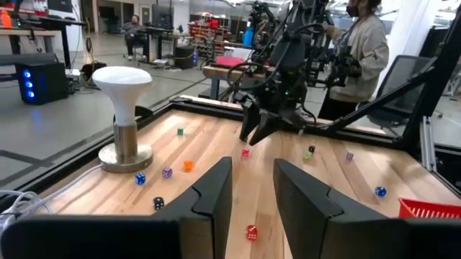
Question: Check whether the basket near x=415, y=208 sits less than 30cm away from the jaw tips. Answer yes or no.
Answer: no

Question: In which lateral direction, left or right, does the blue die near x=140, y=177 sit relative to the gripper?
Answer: left

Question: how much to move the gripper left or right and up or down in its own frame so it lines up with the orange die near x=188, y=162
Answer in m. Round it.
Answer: left 0.09 / down 0.15

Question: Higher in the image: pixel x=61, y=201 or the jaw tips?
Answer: the jaw tips

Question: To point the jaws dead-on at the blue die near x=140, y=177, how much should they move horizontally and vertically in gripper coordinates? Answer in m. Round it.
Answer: left 0.16 / down 0.14

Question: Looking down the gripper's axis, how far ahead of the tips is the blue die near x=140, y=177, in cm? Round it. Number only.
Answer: 23

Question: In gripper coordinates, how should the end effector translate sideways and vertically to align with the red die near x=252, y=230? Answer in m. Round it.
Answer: right 0.02 / down 0.18

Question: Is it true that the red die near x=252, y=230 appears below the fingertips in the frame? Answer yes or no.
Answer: yes

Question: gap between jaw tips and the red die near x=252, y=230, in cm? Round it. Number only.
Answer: 23

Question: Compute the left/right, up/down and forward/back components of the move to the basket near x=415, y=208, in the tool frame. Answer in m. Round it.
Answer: right 0.27 / down 0.17 / forward 0.19

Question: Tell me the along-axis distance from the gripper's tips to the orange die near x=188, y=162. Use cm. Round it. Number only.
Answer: 29

